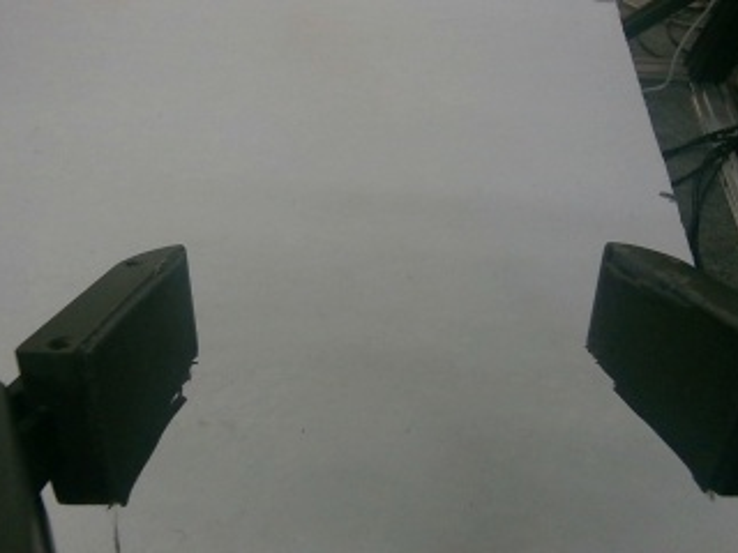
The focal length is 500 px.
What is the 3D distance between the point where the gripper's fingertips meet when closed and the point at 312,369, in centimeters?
4.6

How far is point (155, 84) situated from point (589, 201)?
0.596ft

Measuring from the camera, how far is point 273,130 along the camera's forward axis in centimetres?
19.7

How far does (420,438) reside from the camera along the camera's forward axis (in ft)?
0.45

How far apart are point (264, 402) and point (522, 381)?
74mm

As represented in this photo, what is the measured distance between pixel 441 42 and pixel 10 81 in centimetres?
19.1

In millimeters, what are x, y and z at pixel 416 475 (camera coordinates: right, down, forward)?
(12, 53, 133)

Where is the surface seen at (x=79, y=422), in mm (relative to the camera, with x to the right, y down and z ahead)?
(-39, 20, 66)

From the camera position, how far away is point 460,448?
13.7 centimetres

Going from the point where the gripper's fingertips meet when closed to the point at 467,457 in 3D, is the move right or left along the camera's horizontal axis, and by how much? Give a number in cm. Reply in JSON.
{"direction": "right", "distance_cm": 2.0}

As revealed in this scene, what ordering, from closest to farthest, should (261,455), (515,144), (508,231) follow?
(261,455) < (508,231) < (515,144)

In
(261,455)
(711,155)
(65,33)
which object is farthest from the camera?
(711,155)

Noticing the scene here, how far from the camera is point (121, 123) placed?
0.656 ft

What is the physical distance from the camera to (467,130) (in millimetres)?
196

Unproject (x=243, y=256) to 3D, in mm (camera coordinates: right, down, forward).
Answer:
(-42, -7, 166)

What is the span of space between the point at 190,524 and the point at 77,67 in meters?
0.20

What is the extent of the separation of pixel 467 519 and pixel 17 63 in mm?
261

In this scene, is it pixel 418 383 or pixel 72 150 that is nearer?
pixel 418 383

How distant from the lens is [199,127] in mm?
198

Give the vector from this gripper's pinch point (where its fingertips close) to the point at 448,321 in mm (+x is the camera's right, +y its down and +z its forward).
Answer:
(18, 7, 43)

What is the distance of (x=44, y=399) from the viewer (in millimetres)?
66

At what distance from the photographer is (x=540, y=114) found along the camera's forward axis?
200mm

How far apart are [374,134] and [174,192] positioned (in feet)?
0.26

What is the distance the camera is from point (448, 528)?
5.00 inches

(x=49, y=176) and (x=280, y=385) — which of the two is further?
(x=49, y=176)

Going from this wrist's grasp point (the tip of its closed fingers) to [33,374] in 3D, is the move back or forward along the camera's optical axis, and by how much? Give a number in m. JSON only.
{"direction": "back", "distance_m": 0.047}
